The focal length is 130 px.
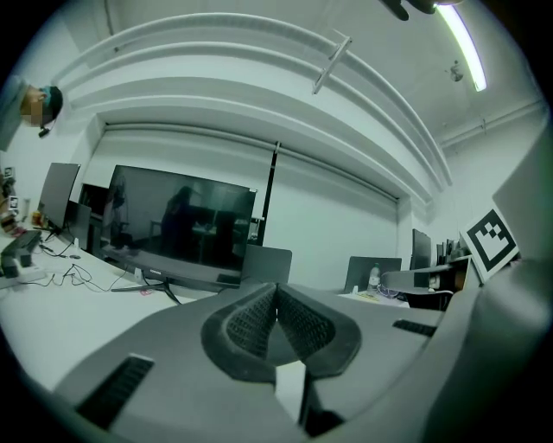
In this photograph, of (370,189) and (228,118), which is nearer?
(228,118)

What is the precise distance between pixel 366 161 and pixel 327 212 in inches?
25.18

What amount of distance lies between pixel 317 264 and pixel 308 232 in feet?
0.885

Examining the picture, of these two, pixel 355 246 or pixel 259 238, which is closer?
pixel 259 238

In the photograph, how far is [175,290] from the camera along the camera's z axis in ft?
1.463

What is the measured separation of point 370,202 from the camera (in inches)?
50.43

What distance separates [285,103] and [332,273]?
141.8cm

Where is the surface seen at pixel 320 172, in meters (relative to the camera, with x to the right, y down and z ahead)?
(0.402, -0.432, 1.122)

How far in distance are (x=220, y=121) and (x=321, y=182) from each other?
96.3 centimetres

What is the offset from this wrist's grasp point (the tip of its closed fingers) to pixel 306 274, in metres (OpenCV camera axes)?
(0.221, 0.370, 0.849)

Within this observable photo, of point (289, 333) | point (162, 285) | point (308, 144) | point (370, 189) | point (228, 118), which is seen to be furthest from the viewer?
point (370, 189)

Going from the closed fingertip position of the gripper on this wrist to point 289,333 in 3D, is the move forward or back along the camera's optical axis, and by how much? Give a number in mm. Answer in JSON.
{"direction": "back", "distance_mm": 22}

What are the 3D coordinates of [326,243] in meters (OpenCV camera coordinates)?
(0.411, 0.196, 1.044)

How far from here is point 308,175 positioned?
1082 mm

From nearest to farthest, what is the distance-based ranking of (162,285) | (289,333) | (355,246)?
1. (289,333)
2. (162,285)
3. (355,246)

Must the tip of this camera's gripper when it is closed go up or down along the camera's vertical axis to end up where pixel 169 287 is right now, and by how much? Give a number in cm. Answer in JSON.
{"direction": "down", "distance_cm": 24.5}

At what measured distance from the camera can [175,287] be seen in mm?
464

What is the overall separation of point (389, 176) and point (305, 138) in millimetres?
1048

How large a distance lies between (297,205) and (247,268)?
631 mm

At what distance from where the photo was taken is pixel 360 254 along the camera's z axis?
1147mm

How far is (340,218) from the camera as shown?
44.20 inches

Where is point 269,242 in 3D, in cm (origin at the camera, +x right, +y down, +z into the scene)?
(-5.3, 16.0, 91.4)

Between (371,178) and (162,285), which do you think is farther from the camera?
(371,178)

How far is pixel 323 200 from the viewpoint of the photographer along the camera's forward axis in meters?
1.092

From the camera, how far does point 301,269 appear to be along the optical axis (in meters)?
0.955

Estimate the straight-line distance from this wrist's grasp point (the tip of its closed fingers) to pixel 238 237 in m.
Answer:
0.369

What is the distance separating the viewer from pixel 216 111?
2.327 feet
